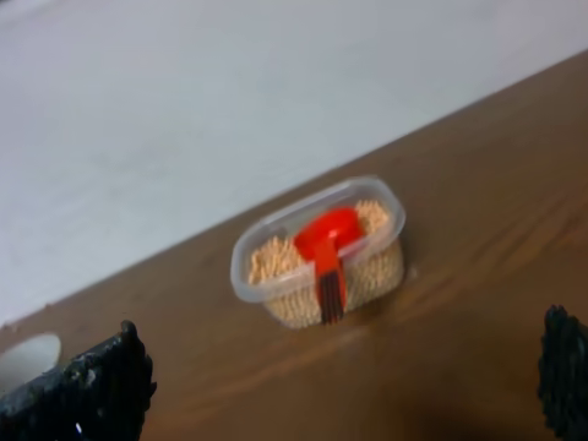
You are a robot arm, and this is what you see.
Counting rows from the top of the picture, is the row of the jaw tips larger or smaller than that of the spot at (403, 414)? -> smaller
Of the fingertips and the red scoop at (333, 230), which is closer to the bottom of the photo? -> the fingertips
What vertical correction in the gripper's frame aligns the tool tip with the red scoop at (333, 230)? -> 84 mm down
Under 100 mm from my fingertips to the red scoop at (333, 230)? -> no
